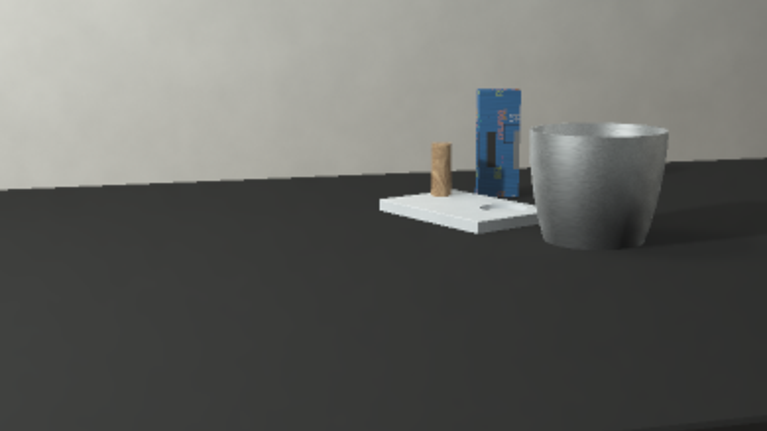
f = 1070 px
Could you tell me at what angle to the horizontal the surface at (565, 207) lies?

79°.

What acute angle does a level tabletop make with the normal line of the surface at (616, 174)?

6°.

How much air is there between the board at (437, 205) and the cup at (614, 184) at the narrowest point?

1.1 in.

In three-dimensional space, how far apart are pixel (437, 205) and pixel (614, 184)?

7.2 in.

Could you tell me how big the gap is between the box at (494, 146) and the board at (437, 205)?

0.9 in.

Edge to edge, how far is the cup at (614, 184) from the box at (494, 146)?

5.5 in.

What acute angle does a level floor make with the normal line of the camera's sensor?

10°.

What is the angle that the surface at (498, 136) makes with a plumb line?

0°.

